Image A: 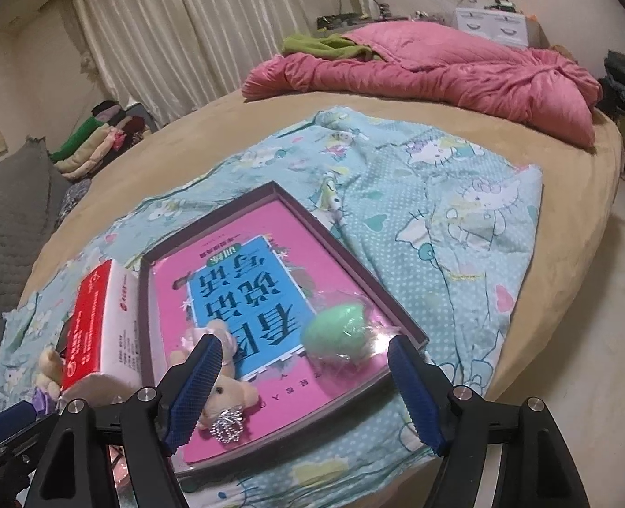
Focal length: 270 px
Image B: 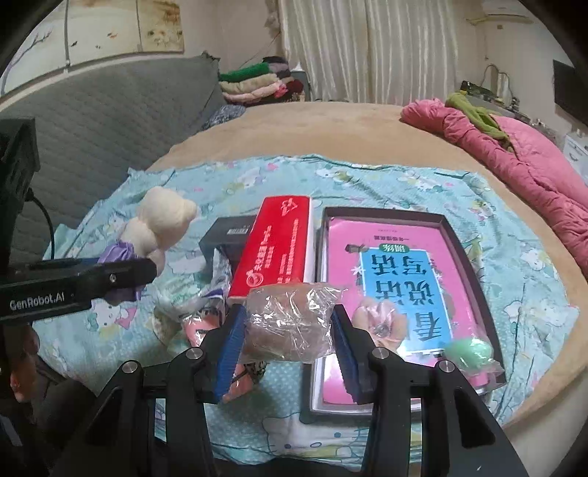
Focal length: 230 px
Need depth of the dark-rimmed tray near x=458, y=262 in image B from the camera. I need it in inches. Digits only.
11.2
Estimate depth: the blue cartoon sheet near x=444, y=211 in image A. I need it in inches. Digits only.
10.9
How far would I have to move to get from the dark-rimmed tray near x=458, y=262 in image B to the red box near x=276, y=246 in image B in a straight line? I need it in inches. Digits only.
11.1
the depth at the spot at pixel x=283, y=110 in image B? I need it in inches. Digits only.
49.8
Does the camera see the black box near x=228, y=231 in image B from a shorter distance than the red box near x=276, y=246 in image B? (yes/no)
No
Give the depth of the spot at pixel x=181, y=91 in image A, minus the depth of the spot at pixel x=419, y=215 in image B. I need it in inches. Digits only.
70.2
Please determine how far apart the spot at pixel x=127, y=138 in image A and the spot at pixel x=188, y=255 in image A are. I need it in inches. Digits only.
71.8
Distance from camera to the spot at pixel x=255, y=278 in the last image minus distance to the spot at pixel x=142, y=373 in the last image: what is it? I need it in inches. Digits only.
5.8
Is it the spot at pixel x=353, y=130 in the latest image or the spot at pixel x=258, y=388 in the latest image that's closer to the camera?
spot at pixel x=258, y=388 in the latest image
